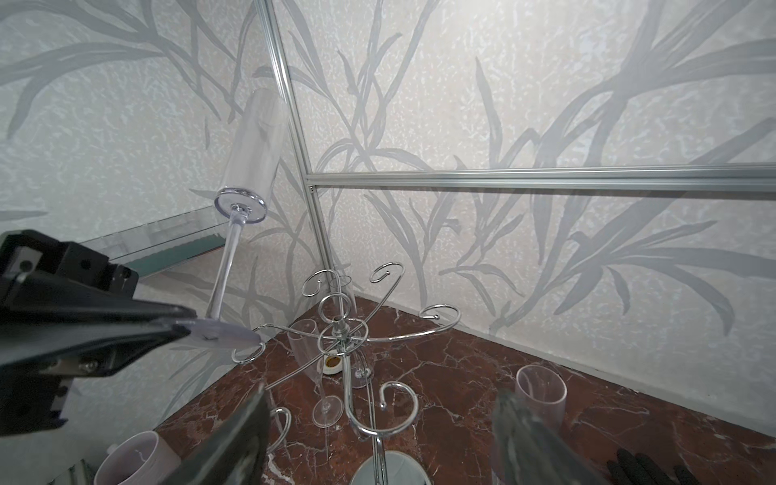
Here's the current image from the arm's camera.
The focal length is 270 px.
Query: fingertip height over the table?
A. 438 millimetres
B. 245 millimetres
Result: A
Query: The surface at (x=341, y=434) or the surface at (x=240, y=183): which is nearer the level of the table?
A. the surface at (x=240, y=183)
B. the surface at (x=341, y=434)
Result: B
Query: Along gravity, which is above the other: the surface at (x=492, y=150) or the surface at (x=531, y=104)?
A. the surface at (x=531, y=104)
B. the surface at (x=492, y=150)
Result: A
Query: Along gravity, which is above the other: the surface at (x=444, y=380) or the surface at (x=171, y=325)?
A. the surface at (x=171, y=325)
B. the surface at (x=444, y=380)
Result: A
